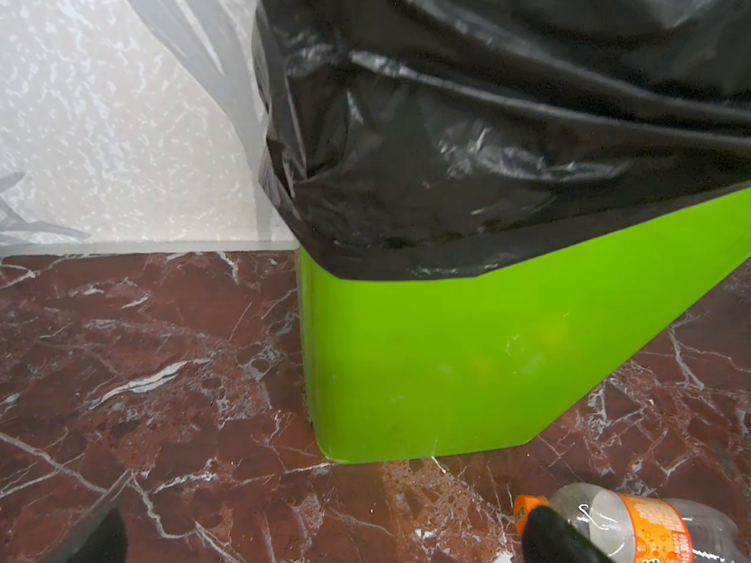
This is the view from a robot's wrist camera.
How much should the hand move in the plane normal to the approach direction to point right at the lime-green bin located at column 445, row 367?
3.2 inches right, 2.6 inches down
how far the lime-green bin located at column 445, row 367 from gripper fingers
~7.3 inches
